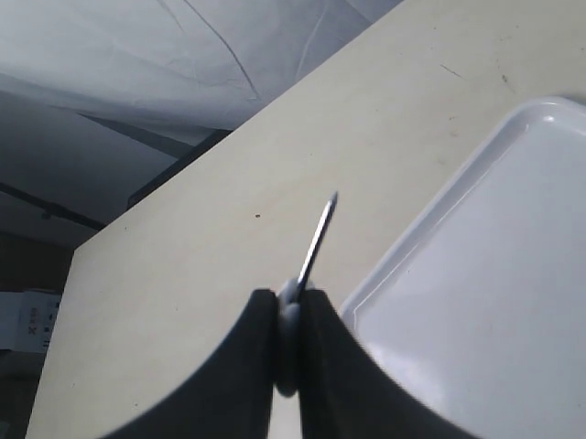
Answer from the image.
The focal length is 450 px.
Question: how far in front of the tool tip is the white tray @ column 469, row 313, along the approach
In cm, please.
Answer: 17.6

Question: If I wanted my jaws lined up with the white tray @ column 469, row 313, how far would I slide sideways? In cm, please. Positive means right.
Answer: 13.1

